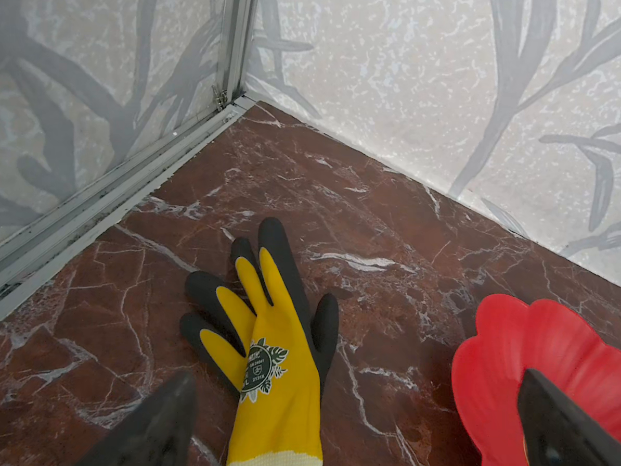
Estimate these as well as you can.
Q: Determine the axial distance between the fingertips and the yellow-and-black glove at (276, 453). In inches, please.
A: Still 2.4 inches.
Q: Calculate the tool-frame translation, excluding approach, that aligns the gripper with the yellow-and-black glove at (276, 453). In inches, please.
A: It's 1.8 inches to the left and 5.4 inches down.
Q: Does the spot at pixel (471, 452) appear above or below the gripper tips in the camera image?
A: The spot at pixel (471, 452) appears below the gripper tips in the camera image.
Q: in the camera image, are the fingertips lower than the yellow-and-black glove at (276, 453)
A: No.
